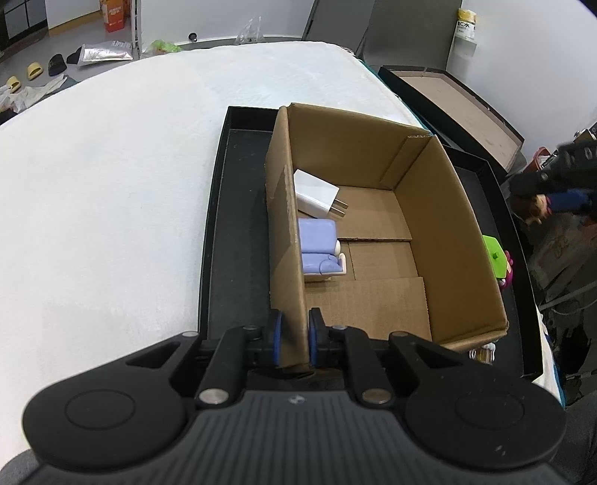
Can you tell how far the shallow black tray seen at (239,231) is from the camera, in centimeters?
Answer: 25.2 centimeters
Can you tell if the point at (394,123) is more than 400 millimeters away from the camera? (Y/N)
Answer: N
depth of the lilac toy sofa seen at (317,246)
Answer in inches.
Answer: 8.1 inches
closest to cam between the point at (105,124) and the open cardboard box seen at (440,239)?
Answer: the open cardboard box seen at (440,239)
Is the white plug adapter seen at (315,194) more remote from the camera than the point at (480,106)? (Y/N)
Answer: N
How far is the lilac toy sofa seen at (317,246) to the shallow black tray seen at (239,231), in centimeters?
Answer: 8.4 centimeters
